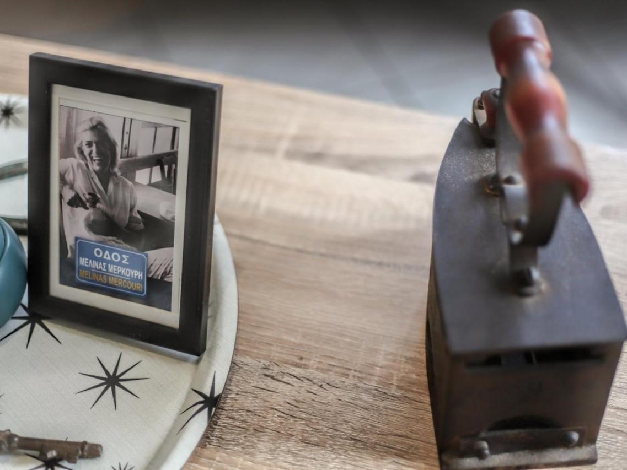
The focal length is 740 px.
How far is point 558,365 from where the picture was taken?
486 millimetres

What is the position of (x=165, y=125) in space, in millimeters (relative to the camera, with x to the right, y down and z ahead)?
(-109, -81, 547)

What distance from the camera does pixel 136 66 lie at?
0.93m

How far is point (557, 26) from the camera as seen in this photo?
70.7 inches

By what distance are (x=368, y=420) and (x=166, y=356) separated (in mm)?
175

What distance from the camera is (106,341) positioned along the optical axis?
626 millimetres

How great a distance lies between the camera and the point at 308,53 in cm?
179

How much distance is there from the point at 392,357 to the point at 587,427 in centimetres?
17

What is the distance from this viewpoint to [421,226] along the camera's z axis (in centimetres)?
76

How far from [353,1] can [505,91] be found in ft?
5.05

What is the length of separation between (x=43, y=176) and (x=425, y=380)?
36 centimetres

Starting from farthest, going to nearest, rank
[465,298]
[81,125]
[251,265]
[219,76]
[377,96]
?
[377,96] → [219,76] → [251,265] → [81,125] → [465,298]

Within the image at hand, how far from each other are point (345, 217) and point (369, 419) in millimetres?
247

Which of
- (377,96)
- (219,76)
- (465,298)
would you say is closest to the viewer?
(465,298)

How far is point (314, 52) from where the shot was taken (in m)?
1.79

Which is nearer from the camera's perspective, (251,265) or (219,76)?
(251,265)

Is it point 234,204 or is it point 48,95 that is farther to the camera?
point 234,204

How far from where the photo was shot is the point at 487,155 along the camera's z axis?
586mm

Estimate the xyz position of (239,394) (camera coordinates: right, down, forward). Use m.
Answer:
(-0.06, 0.13, 0.61)

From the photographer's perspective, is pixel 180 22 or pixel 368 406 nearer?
pixel 368 406

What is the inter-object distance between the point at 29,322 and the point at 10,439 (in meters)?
0.13

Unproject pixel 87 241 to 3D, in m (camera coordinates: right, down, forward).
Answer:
(-0.18, 0.00, 0.60)

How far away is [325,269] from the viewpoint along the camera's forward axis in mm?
720
